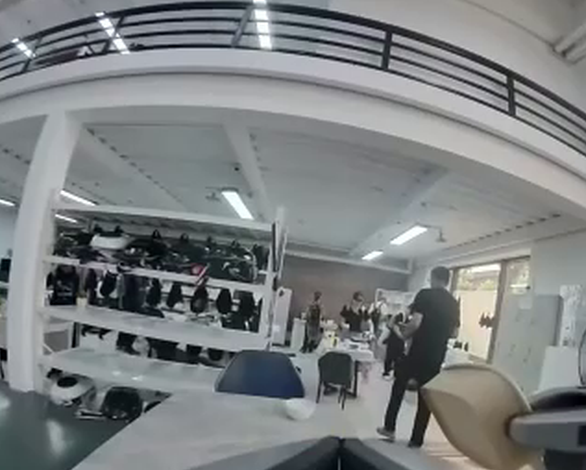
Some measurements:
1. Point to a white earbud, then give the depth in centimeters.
White earbud not visible
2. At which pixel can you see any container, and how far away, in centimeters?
<483, 417>, 17 cm
